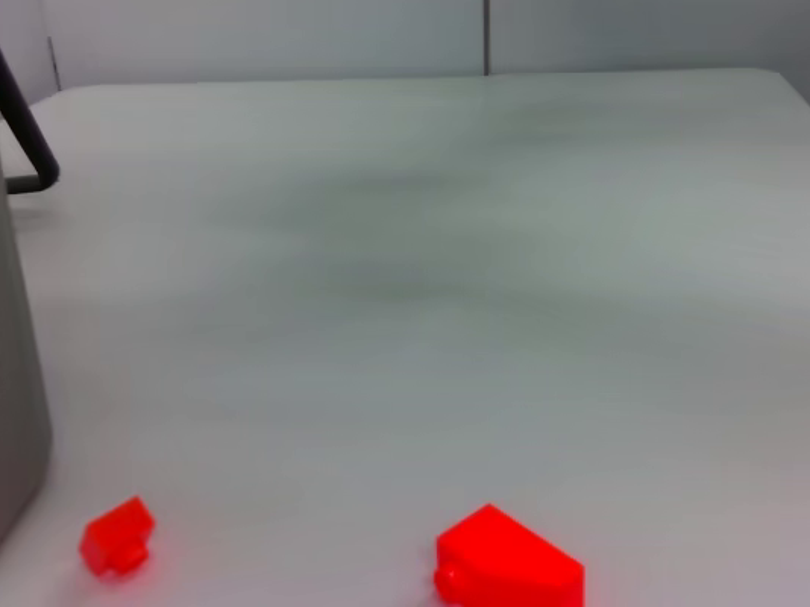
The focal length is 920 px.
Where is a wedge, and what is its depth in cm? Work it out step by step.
Position in the image: (507, 563)
Edges: (437, 556), (571, 556)
Size in the image = 571 − 437 = 134 px
True size ≈ 3.2 cm
Depth = focal length × true size ÷ size in the image = 920 × 3.2 ÷ 134 = 22.0 cm
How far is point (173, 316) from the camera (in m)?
0.389
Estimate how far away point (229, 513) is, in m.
0.268
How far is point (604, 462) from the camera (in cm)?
27.7
